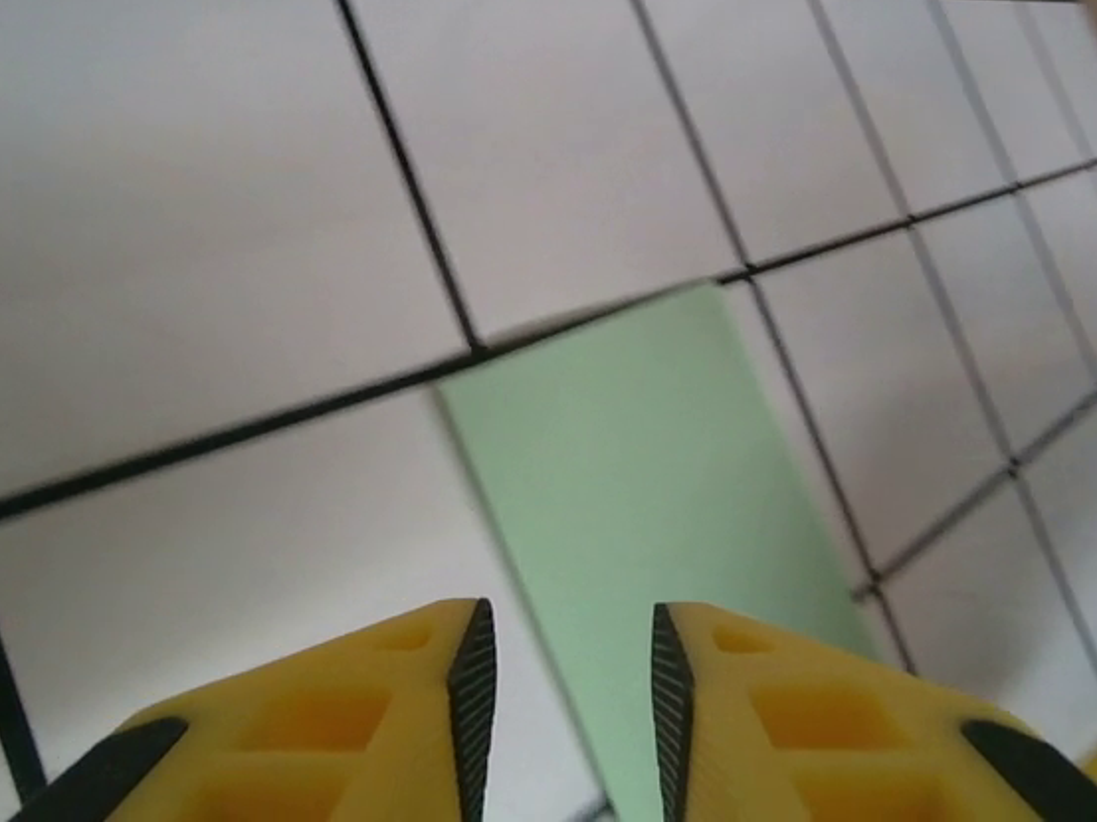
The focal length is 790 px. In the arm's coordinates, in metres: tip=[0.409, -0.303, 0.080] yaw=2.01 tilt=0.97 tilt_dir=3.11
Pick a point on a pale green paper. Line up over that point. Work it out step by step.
Pale green paper: pixel (626, 446)
Where the gripper would land: (365, 640)
Gap right in the image ≈ 0.061 m
Gap up in the image ≈ 0.046 m
Image right, in the arm's axes = (cos(yaw), sin(yaw)) = (cos(2.01), sin(2.01)) = (-0.425, 0.905)
Image up, in the arm's axes = (-sin(yaw), cos(yaw)) = (-0.905, -0.425)
Move = gap right × image right + gap up × image up = 0.061 × (-0.425, 0.905) + 0.046 × (-0.905, -0.425) = (-0.068, 0.036) m
Target = tip + move = (0.409, -0.303) + (-0.068, 0.036) = (0.341, -0.267) m
Distance to move = √((-0.068)² + 0.036²) = 0.077 m
Lined up before moving (within 0.02 m)? 0.077 ≥ 0.02, so no
